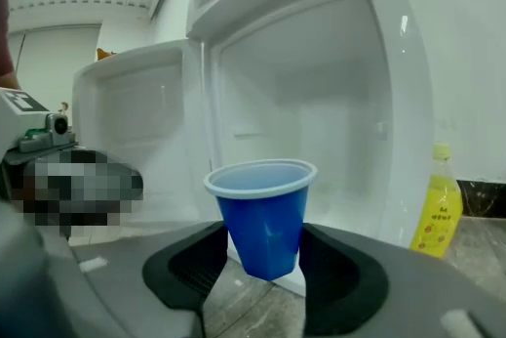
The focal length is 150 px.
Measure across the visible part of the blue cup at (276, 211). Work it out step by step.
Actual span ≈ 7.0 cm
Edges: (253, 161), (296, 253)
Span in the image = sqrt((296 - 253)^2 + (253 - 161)^2) = 102 px
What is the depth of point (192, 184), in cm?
25.2
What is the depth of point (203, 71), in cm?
22.3
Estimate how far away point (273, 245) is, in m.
0.075
